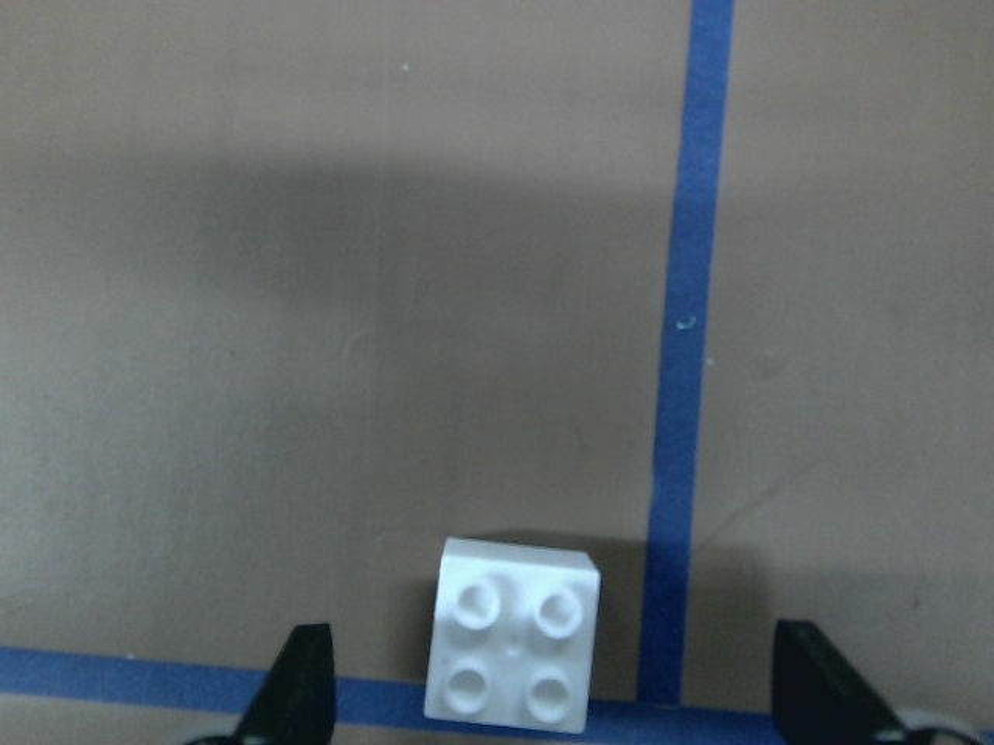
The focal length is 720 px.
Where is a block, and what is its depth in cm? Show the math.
Location: (516, 606)
Endpoints: (434, 627), (592, 644)
Span in pixels = sqrt((592 - 434)**2 + (644 - 627)**2) = 159 px
Actual span ~ 3.3 cm
Depth = focal length * actual span / span in pixels = 720 * 3.3 / 159 = 14.9 cm
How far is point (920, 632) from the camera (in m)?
0.170
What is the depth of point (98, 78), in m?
0.172
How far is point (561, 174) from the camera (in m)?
0.173
